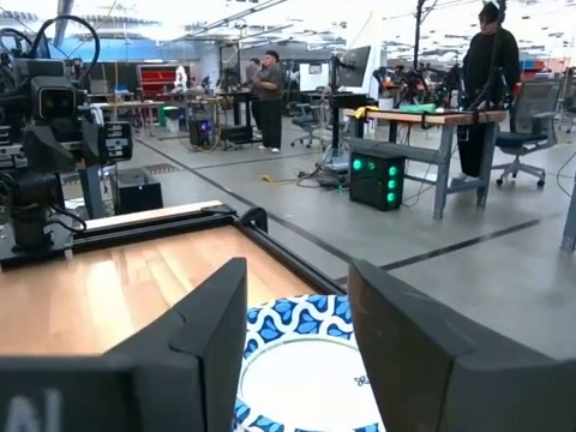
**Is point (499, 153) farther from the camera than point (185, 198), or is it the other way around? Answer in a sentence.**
Of point (499, 153) and point (185, 198), the one with the larger depth is point (499, 153).

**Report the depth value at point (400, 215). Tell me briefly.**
The photo places point (400, 215) at a depth of 341 cm.

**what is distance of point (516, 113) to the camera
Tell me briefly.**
Measured from the camera, point (516, 113) is 396 cm away.

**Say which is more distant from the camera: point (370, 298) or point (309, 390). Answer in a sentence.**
Checking point (370, 298) against point (309, 390), the farther from the camera turns out to be point (309, 390).

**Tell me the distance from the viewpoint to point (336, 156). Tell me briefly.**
The range from the camera to point (336, 156) is 473 cm.

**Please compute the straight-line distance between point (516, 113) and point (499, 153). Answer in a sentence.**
The vector from point (516, 113) to point (499, 153) has a length of 64 cm.

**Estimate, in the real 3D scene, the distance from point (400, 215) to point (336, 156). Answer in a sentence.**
Point (336, 156) lies at a distance from point (400, 215) of about 155 cm.

